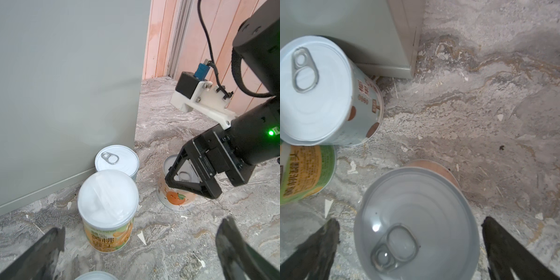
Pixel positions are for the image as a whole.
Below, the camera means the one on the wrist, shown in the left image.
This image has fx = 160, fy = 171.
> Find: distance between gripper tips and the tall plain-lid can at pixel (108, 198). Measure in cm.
10.4 cm.
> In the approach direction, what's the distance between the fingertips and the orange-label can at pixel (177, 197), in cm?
13.2 cm.
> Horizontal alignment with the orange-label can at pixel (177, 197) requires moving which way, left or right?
Right.
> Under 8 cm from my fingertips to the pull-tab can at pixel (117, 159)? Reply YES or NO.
NO.
